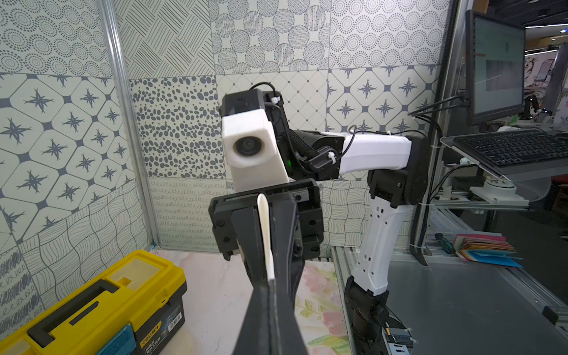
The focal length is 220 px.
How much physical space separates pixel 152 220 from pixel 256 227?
913 mm

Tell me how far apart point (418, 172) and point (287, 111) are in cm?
42.5

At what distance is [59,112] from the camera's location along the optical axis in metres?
0.54

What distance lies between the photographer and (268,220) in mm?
162

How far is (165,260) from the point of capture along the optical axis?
53.7 cm

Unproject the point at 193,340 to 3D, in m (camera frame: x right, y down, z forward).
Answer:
(-0.228, 0.381, 0.556)

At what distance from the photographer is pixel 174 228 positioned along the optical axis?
3.021 feet

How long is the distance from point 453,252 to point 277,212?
0.94 meters

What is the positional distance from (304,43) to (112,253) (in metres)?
0.89

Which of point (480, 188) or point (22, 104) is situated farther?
point (480, 188)

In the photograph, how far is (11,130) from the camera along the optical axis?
43.8cm

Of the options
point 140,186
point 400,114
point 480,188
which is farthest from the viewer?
point 480,188

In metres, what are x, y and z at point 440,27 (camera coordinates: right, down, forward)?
(0.431, -0.391, 0.632)

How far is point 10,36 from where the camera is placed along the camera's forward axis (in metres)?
0.43

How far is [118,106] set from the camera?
72.9 cm

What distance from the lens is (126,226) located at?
0.78 m

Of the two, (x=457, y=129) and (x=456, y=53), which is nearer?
(x=456, y=53)

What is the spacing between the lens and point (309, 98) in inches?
27.85

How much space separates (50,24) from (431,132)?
42.68 inches

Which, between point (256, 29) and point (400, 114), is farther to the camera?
point (400, 114)

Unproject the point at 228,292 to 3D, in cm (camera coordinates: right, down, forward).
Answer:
(-17.3, 33.1, 68.7)

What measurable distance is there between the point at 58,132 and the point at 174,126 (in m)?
0.31

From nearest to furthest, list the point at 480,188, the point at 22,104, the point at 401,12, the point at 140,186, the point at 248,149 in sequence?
1. the point at 248,149
2. the point at 22,104
3. the point at 401,12
4. the point at 140,186
5. the point at 480,188
